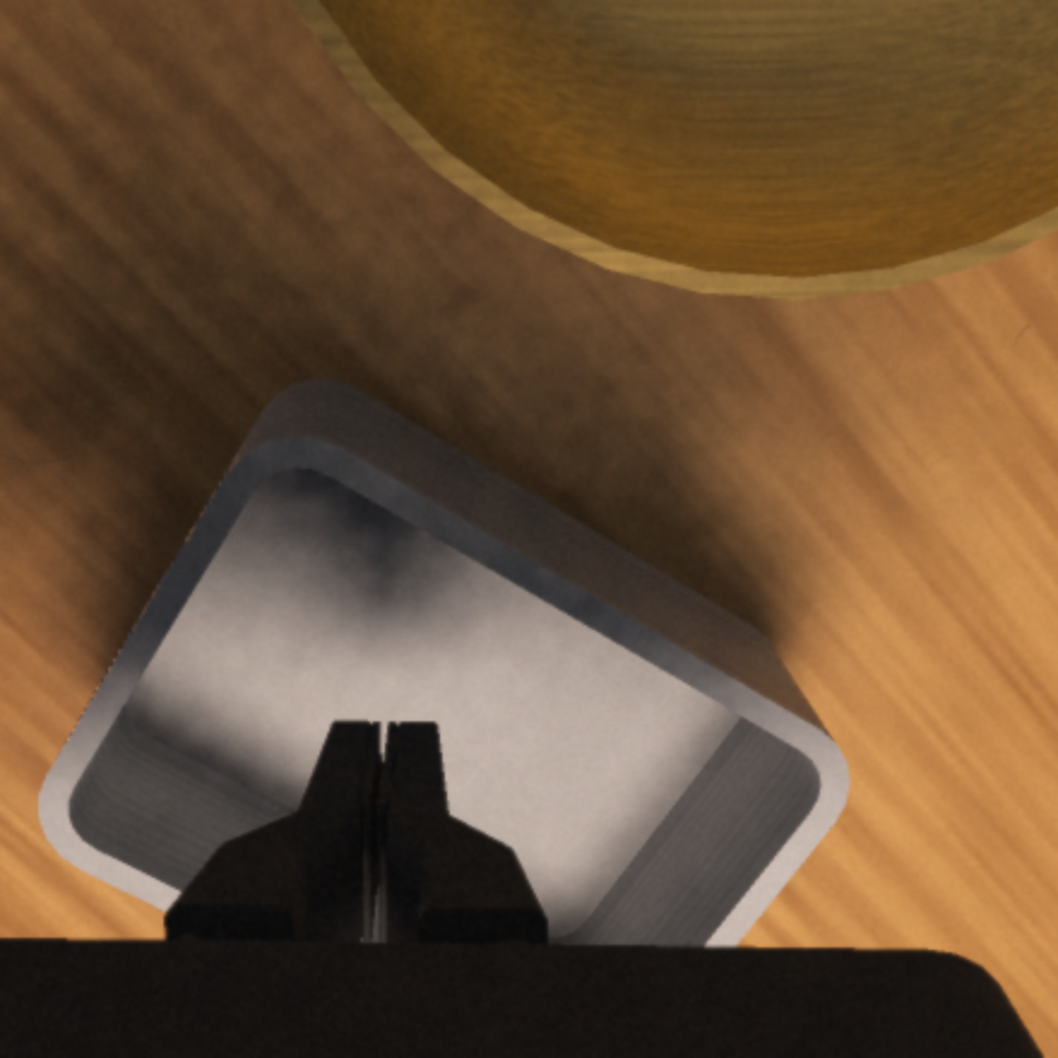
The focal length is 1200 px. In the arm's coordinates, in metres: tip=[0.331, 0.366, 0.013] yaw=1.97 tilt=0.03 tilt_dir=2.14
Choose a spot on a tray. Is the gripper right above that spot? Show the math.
Tray: at (467, 652)
Going straight down, the gripper lands at: (392, 662)
Gap right in the image: about 0.014 m
Gap up in the image: about 0.002 m
Image right, in the arm's axes = (cos(yaw), sin(yaw)) = (cos(1.97), sin(1.97)) = (-0.389, 0.921)
Image up, in the arm's axes = (-sin(yaw), cos(yaw)) = (-0.921, -0.389)
Move = gap right * image right + gap up * image up = 0.014 * (-0.389, 0.921) + 0.002 * (-0.921, -0.389) = (-0.007, 0.012) m
Goal = tip + move = (0.331, 0.366) + (-0.007, 0.012) = (0.324, 0.378) m
Length of the move = sqrt((-0.007)^2 + 0.012^2) = 0.014 m
Lined up (within 0.02 m)? 0.014 < 0.02, so yes
